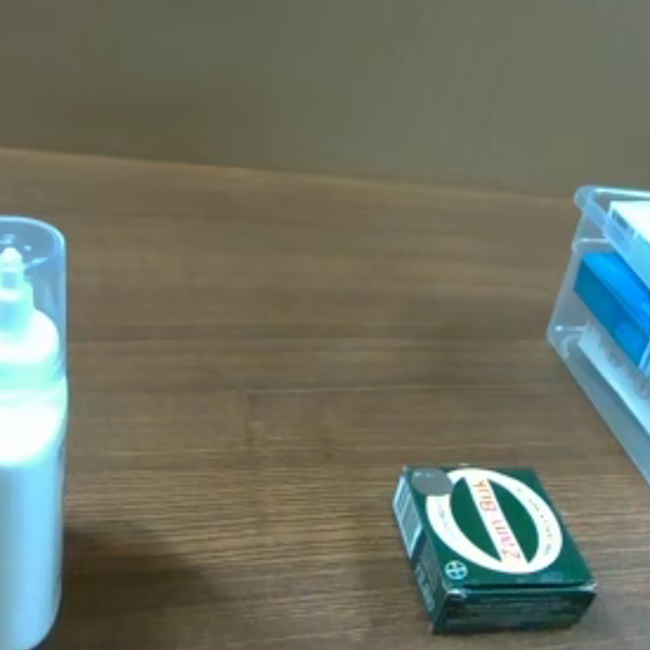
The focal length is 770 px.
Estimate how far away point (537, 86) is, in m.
0.642
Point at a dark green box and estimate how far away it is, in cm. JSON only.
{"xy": [504, 577], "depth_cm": 28.3}
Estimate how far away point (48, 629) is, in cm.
25.3
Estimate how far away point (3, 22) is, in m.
0.527
